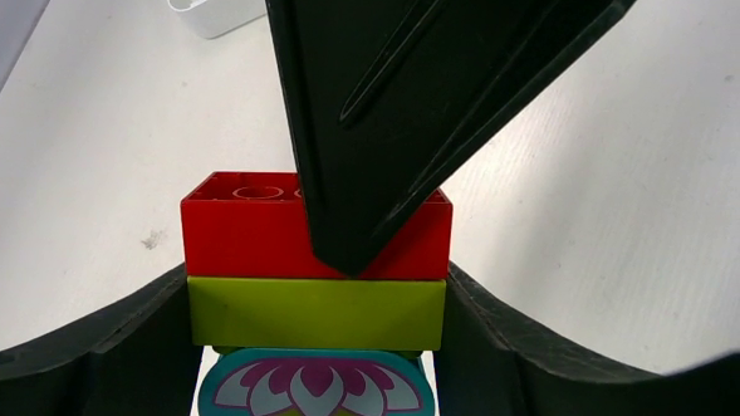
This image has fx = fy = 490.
### Spatially speaking, is the gripper on the right-hand side of the lime green lego seen at (244, 313)? (Y/N)
Y

### Thinking about the white divided tray seen at (214, 6), would the lime green lego seen at (244, 313) need to go farther away from the camera or closer to the camera to end up in the same spot?
farther

### Hey, the gripper's getting a bit close to the white divided tray seen at (214, 6) — which way should it scoot sideways to back off?
right

### If the lime green lego seen at (244, 313) is your reference, is the white divided tray seen at (214, 6) up or down in this image?
up

